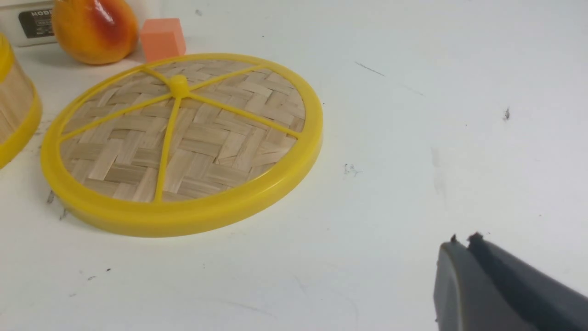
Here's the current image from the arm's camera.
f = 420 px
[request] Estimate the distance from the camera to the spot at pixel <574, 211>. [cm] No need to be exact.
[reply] About 28 cm
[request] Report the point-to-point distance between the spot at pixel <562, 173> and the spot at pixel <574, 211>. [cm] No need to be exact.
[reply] About 4 cm
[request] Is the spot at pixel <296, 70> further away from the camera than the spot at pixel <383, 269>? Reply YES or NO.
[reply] YES
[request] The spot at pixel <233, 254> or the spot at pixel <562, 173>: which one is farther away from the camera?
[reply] The spot at pixel <562, 173>
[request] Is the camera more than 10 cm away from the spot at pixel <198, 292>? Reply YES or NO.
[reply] YES
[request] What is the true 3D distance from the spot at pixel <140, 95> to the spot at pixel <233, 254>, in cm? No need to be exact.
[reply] About 16 cm
